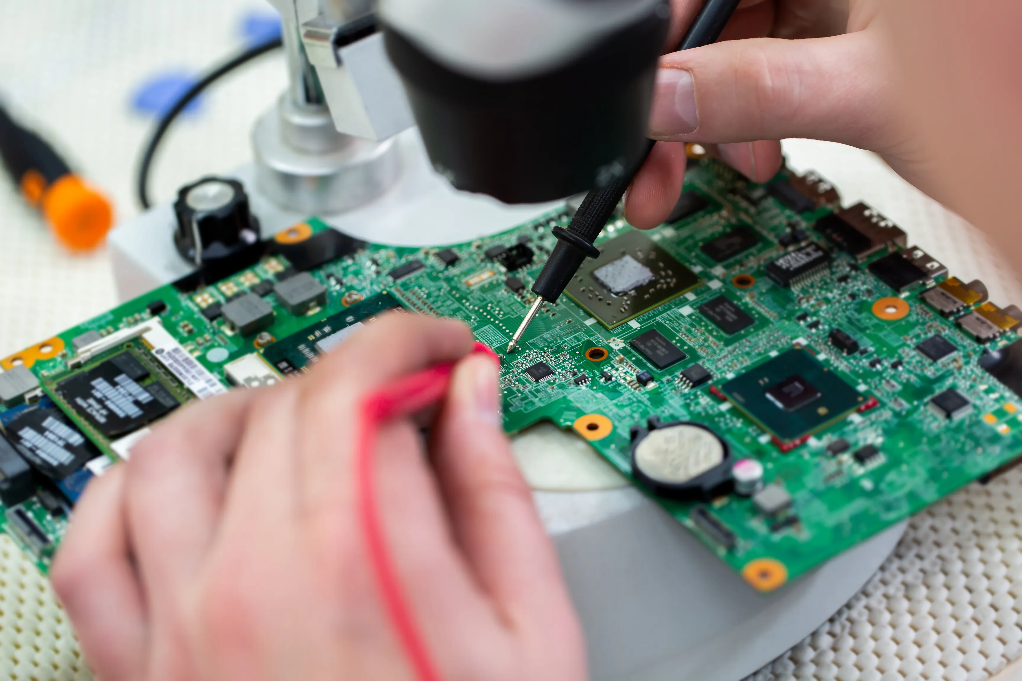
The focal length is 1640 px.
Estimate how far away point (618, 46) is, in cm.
27.3
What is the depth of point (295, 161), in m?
0.43
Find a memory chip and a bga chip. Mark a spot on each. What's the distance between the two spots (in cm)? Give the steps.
Memory chip: pixel (116, 396), depth ≈ 36.6 cm
Bga chip: pixel (792, 395), depth ≈ 36.1 cm
Offset across the image ≈ 15.0 cm
Depth offset = 36.6 - 36.1 = 0.5 cm
Distance = √(offset across the image² + depth offset²) = √(15.0² + 0.5²) = 15.0 cm
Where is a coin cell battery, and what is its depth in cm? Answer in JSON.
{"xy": [682, 460], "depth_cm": 34.3}
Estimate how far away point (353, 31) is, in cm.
37.5
